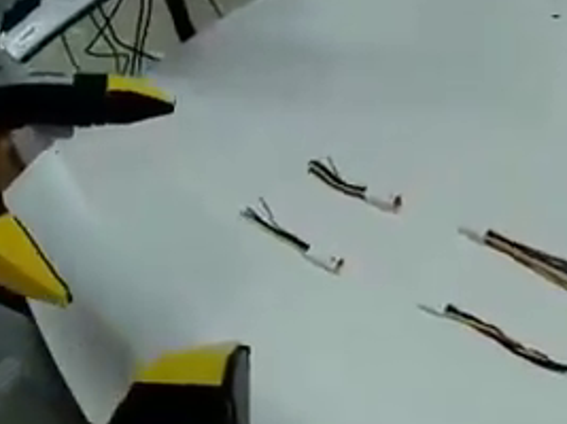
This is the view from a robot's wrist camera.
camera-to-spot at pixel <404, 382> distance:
220 mm.
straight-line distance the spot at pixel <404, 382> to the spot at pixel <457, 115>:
231 mm.
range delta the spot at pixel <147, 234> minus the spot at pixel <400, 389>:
158 mm.
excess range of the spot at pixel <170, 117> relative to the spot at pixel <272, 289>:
215 mm.
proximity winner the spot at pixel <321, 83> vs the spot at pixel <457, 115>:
The spot at pixel <457, 115>.
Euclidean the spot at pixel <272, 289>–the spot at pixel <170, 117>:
294 mm.
